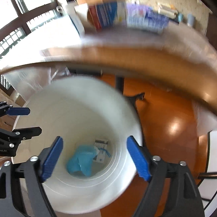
i need the depth for the spot at pixel (135, 58)
I need it in mm. Leave out the unit.
89
Looking at this photo, what's the depth of the spot at pixel (44, 31) in mm? Leave out the unit.
216
Looking at this photo, what's the depth of the spot at pixel (35, 117) in mm? Leave out the unit.
215
what is distance of the spot at pixel (160, 137) to the camera
I need it in mm. Leave out the unit.
823
Which is farther out, the spot at pixel (127, 193) or the spot at pixel (74, 81)?
spot at pixel (127, 193)
What's the 3D distance the spot at pixel (74, 81) to the spot at pixel (160, 137) in mm? Leave out the unit.
879
